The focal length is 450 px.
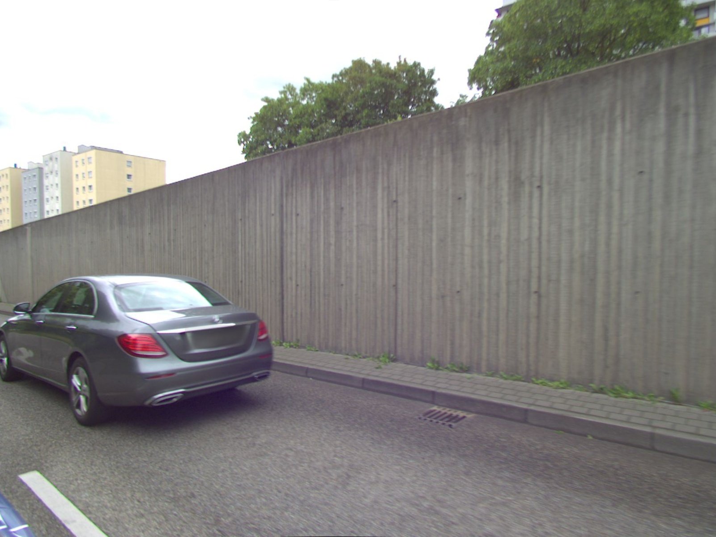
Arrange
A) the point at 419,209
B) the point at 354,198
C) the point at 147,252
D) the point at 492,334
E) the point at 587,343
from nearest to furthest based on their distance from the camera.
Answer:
the point at 587,343, the point at 492,334, the point at 419,209, the point at 354,198, the point at 147,252

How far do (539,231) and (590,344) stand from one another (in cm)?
126

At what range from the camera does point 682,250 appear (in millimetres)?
4312

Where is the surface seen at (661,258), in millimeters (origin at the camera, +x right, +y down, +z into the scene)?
(2877, -95, 4383)

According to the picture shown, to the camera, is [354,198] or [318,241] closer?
[354,198]

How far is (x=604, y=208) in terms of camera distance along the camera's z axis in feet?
15.3

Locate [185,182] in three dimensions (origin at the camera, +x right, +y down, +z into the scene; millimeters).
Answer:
(-3746, -1803, 9499)

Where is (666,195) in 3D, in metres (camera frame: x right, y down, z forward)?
(2.91, -0.67, 4.37)

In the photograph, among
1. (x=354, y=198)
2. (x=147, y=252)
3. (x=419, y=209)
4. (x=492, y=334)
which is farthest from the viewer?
(x=147, y=252)

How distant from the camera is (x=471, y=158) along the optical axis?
556cm

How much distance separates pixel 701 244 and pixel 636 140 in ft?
3.66

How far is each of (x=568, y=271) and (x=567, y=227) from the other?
46 cm

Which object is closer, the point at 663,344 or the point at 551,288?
the point at 663,344

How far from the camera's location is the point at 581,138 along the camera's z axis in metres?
4.80

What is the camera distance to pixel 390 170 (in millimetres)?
6186

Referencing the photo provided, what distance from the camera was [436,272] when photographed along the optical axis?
582 cm

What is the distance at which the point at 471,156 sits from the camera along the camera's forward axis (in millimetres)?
5574

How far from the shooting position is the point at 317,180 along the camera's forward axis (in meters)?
7.01

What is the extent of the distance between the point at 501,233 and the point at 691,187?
176 cm

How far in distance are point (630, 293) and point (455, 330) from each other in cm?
191

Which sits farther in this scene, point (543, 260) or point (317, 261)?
point (317, 261)

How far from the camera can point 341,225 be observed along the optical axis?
22.3ft

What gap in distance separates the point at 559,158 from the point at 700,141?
1176 mm
